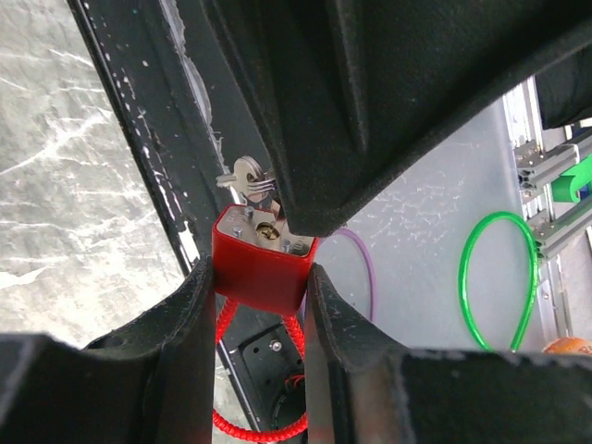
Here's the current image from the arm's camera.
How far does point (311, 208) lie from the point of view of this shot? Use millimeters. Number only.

107

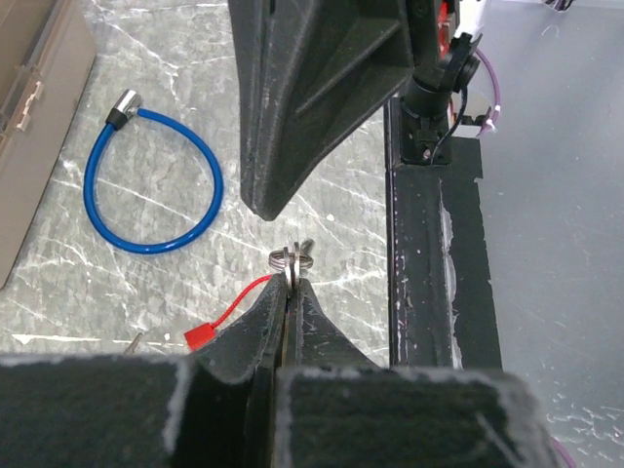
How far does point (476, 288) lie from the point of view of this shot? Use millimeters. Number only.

510

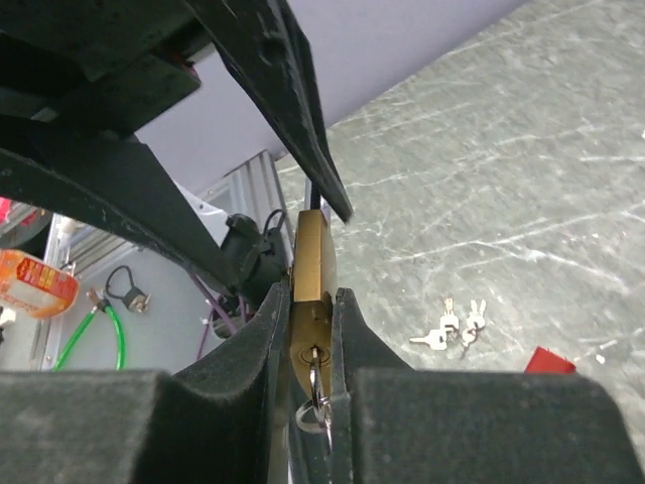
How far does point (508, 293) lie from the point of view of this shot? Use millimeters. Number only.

452

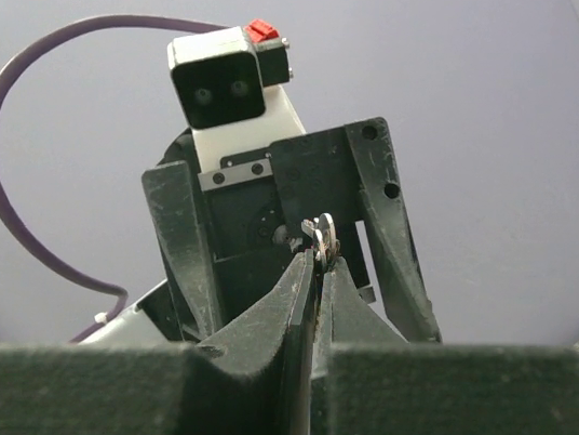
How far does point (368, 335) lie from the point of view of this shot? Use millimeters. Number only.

82

